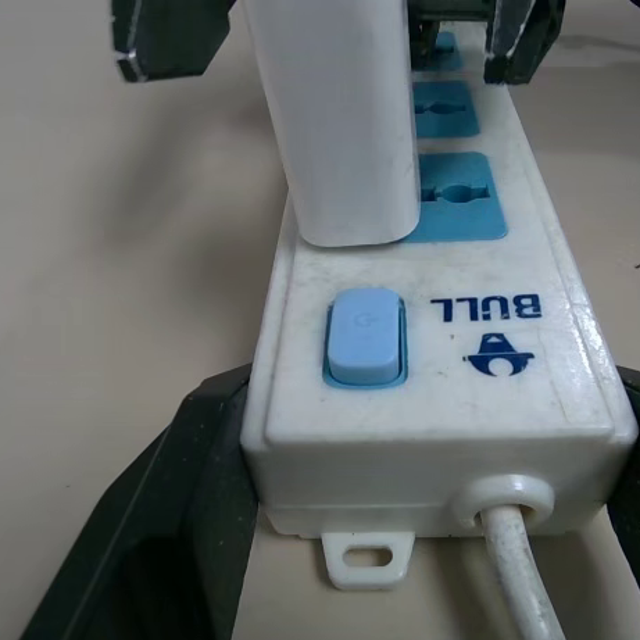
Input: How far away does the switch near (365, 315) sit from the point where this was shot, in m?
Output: ~0.089 meters
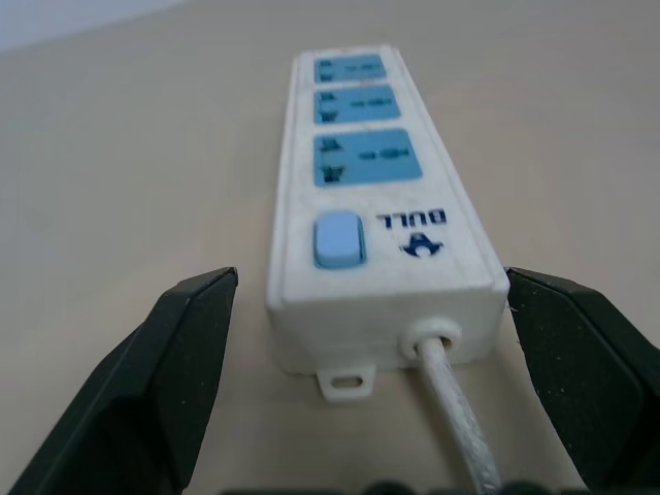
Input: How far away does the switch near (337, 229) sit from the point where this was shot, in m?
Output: ~0.100 meters
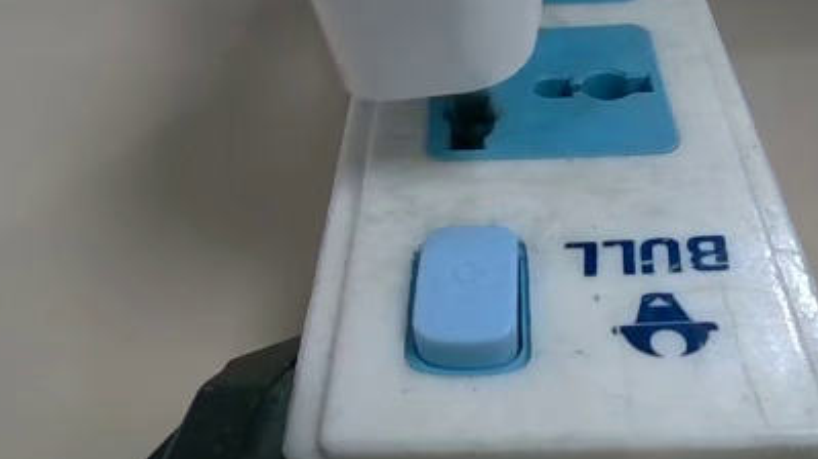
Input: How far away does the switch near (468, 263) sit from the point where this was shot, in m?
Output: ~0.087 meters
